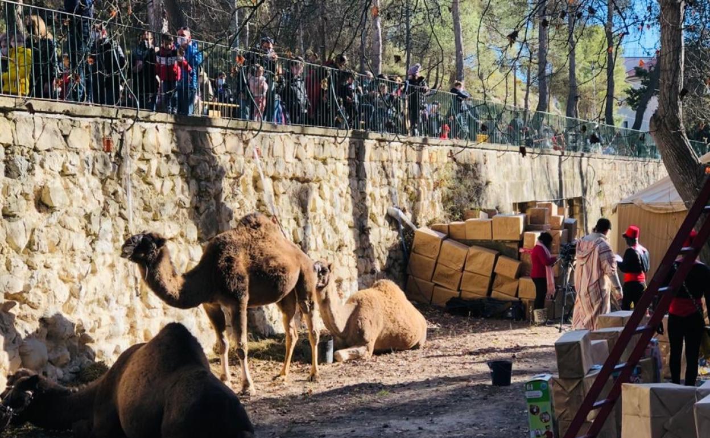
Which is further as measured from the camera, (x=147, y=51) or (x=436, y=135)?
(x=436, y=135)

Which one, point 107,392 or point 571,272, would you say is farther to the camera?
point 571,272

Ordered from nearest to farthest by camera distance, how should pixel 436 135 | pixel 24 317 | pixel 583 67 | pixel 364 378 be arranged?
pixel 24 317 → pixel 364 378 → pixel 436 135 → pixel 583 67

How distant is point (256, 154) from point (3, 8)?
4074 millimetres

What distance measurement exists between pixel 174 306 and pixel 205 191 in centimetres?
309

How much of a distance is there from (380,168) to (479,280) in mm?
2859

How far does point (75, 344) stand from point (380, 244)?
800 centimetres

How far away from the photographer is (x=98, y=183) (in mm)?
10898

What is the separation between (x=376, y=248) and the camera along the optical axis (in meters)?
17.2

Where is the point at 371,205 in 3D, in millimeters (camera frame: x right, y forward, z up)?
(315, 17234, 251)

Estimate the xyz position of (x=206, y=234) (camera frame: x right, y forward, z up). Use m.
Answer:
(-2.06, 12.76, -0.22)

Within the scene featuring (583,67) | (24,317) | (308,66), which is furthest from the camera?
(583,67)

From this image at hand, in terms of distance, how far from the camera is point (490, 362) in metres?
10.6

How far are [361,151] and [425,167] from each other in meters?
2.70

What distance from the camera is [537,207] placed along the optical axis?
1892 cm

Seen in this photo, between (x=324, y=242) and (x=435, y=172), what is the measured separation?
4875mm

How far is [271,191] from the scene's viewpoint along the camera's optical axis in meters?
14.2

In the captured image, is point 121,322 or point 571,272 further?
point 571,272

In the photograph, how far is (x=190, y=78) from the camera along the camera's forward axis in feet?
41.8

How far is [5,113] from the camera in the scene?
9.54 metres

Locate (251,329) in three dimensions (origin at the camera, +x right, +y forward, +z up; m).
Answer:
(-1.51, 13.45, -1.61)

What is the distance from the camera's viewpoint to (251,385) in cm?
1055

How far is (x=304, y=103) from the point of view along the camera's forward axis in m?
15.4
